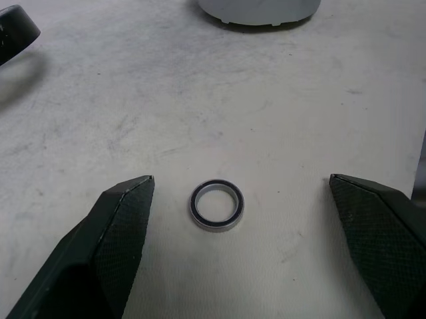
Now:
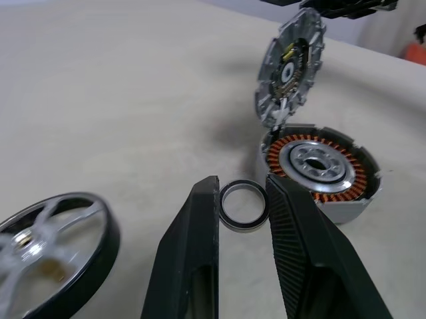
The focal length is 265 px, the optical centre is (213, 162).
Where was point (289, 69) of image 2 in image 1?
out of view
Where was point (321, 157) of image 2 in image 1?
out of view
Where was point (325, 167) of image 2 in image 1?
out of view
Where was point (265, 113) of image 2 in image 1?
out of view
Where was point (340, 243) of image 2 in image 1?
on the gripper
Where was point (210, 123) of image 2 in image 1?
out of view
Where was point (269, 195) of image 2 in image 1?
on the gripper
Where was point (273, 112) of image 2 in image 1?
out of view
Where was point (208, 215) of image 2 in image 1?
on the gripper
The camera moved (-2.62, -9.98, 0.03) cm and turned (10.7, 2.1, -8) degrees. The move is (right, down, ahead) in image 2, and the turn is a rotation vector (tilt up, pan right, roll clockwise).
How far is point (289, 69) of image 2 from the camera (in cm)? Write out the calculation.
Match in image 1: out of view, so can't triangulate
Estimated depth ≈ 20.4 cm
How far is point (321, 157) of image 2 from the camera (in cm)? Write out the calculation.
Match in image 1: out of view, so can't triangulate
Estimated depth ≈ 20.8 cm
